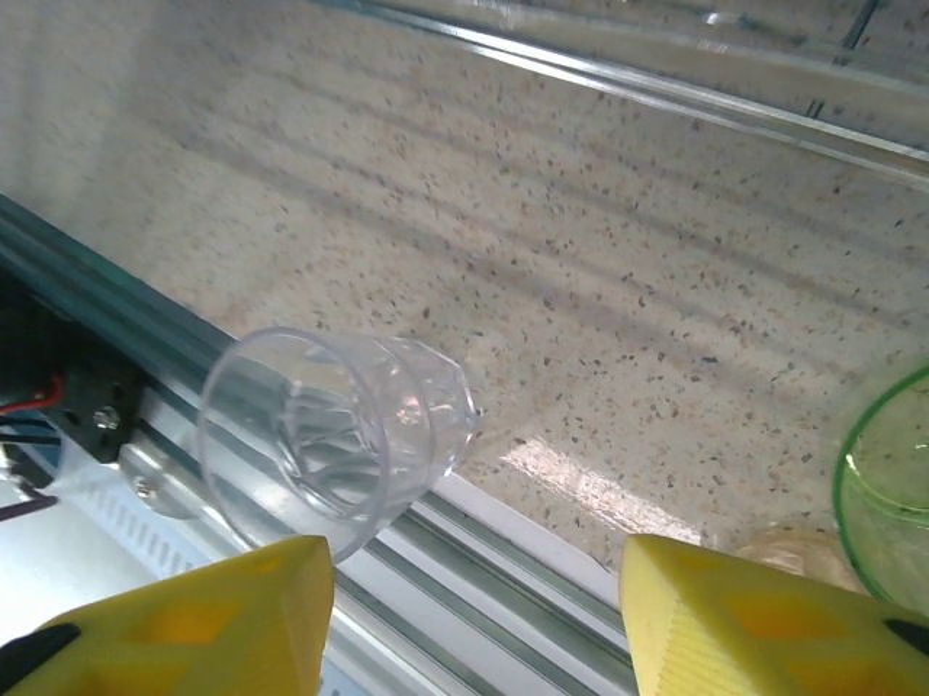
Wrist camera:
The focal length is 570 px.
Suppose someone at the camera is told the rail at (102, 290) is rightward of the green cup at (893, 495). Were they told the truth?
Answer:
No
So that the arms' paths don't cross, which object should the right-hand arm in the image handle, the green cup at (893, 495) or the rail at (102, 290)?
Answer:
The green cup
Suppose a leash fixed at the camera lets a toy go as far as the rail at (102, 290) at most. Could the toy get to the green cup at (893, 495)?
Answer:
Yes
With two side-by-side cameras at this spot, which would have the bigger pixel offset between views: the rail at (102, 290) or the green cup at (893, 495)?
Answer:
The green cup
